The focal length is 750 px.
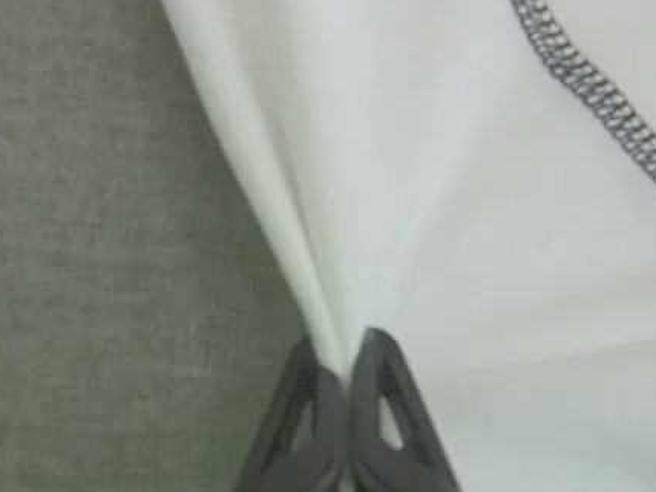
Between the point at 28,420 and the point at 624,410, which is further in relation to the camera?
the point at 624,410

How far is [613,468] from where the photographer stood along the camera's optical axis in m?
0.14

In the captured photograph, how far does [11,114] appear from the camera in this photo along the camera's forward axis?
12.9cm

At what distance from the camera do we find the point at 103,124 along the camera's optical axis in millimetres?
133

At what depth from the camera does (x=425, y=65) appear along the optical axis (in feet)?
0.50

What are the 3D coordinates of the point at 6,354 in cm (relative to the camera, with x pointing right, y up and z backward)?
(-5.2, -1.7, -11.8)

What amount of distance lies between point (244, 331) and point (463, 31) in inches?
3.10

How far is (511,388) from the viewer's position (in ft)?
0.45

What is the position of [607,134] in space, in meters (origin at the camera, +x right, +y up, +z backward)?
(0.061, 0.024, -0.168)

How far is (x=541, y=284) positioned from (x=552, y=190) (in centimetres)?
2.1

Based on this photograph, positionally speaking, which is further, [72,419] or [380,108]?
[380,108]

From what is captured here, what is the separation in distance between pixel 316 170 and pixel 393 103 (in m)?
0.03

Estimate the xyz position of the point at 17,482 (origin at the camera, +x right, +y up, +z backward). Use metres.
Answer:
(-0.049, -0.037, -0.114)

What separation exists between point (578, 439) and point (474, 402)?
2.2 cm

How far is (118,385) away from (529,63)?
10.9 centimetres

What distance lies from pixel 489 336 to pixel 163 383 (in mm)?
60

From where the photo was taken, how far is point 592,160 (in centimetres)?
16.4

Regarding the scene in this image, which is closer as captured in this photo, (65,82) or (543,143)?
(65,82)

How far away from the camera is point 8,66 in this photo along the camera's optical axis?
0.432 feet

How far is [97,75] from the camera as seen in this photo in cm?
13.6

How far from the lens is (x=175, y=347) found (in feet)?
0.41
